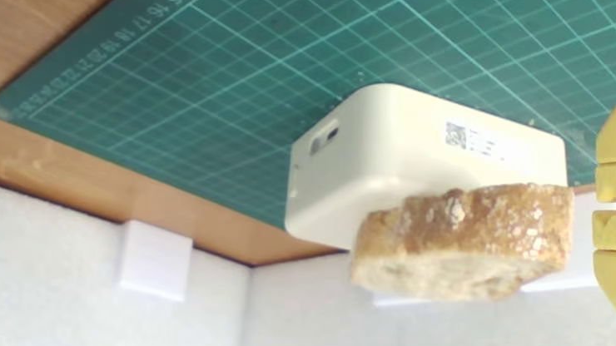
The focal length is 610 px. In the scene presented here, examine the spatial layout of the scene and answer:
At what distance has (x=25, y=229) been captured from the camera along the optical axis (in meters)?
0.541

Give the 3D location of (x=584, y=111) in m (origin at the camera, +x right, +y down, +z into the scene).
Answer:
(0.152, -0.033, 0.359)

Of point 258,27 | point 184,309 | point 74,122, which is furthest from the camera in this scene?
point 184,309

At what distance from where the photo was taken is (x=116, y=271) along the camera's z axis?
59.5 centimetres

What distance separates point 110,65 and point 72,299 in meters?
0.298

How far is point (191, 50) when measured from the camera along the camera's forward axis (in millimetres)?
329

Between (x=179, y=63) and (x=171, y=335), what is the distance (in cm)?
37.4

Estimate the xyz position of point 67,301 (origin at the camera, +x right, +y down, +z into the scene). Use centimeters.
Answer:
(-22.5, 12.0, 55.2)

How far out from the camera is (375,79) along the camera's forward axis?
0.343m

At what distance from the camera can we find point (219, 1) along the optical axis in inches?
11.47

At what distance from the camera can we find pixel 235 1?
291 millimetres

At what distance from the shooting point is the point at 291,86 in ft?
1.166

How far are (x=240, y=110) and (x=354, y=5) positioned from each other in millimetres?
120

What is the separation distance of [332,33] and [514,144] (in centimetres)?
13.2

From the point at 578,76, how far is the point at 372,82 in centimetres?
10.2

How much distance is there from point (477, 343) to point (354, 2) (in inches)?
12.72

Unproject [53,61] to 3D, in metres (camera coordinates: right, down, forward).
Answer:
(-0.144, -0.064, 0.345)

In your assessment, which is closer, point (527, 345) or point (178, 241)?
point (527, 345)

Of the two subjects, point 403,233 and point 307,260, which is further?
point 307,260

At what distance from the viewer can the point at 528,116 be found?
367mm

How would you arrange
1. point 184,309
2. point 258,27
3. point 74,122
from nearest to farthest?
point 258,27, point 74,122, point 184,309

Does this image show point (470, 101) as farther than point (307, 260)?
No

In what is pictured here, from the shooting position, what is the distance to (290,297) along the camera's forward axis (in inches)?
26.30
